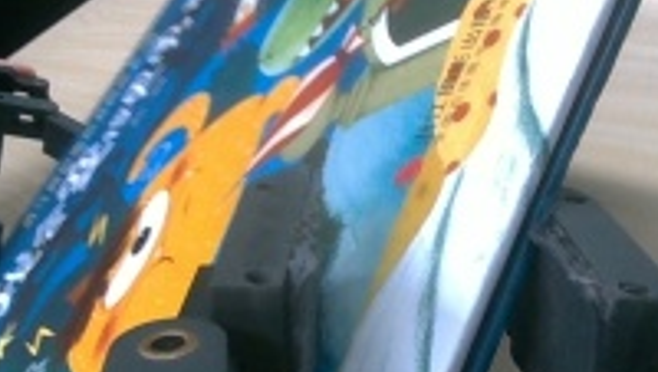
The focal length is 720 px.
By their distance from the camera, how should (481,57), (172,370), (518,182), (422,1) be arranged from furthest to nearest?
(422,1), (481,57), (518,182), (172,370)

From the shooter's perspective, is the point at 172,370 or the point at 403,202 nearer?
the point at 172,370

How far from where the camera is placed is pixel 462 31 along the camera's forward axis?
123 millimetres

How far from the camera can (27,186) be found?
0.425 metres

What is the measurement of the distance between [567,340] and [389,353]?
22 millimetres

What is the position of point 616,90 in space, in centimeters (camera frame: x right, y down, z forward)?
(10.3, -3.4, 25.3)

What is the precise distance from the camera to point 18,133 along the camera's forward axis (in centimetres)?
36.5

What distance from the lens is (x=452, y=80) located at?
11.5 centimetres

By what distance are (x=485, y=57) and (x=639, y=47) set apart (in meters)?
0.185

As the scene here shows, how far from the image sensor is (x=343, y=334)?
95 millimetres

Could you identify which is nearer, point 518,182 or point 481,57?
point 518,182

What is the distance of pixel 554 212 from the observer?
89 mm

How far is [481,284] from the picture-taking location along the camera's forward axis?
0.083 metres

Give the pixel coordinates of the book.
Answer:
[343, 64]

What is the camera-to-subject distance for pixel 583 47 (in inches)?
3.52

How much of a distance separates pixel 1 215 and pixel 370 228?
359 millimetres

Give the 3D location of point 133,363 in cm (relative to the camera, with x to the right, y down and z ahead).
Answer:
(-1.8, 1.6, 6.7)
